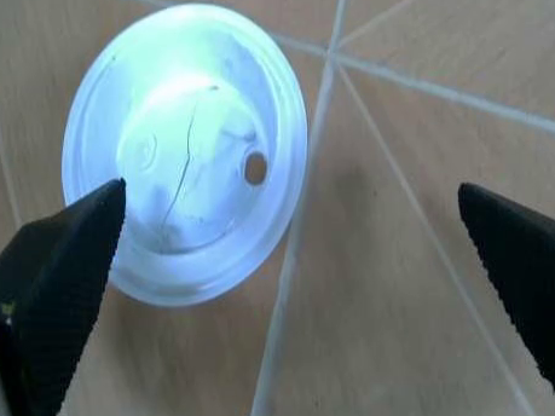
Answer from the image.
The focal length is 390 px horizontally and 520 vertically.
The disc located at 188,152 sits 7 inches from the camera.
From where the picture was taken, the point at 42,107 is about 7 inches away.
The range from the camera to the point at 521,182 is 7 inches.
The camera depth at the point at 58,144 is 7 inches.
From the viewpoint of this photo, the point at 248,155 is 7 inches away.
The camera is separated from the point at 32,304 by 3 inches.
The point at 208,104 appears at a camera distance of 7 inches.
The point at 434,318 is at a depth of 6 inches.
